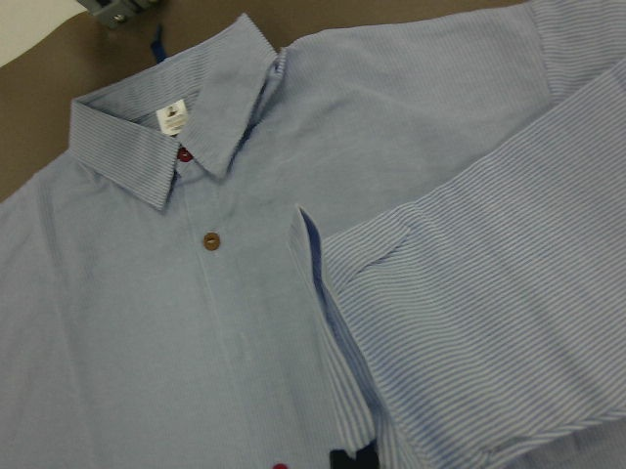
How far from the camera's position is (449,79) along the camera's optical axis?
0.30 metres

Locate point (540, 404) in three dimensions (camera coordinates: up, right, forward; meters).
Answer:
(-0.085, 0.112, 0.224)

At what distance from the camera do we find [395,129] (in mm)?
306

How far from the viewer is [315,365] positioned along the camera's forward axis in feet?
1.00

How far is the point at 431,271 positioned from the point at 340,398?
5.06 inches

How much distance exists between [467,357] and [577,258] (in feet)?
0.29

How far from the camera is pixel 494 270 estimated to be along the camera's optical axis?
10.26 inches

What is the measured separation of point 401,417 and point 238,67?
10.23 inches

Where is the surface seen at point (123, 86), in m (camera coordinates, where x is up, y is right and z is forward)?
(0.120, -0.156, 0.370)

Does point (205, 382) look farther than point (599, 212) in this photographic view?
Yes

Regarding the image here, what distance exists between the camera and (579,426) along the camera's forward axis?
221 mm

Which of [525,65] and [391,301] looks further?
[525,65]

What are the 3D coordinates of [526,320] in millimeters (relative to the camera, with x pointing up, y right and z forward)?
(-48, 115, 245)

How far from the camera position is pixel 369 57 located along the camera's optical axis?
0.32m

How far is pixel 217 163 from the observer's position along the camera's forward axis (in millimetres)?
333

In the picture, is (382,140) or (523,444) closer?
(523,444)

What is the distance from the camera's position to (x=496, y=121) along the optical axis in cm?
28.6

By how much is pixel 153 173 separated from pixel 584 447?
339 millimetres

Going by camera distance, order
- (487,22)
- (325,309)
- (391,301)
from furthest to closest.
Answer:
(487,22) → (391,301) → (325,309)

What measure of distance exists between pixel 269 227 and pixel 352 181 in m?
0.07

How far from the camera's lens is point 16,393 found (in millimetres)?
376

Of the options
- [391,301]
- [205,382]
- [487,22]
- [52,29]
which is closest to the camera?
[391,301]

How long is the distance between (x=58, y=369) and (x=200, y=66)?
26.8 centimetres
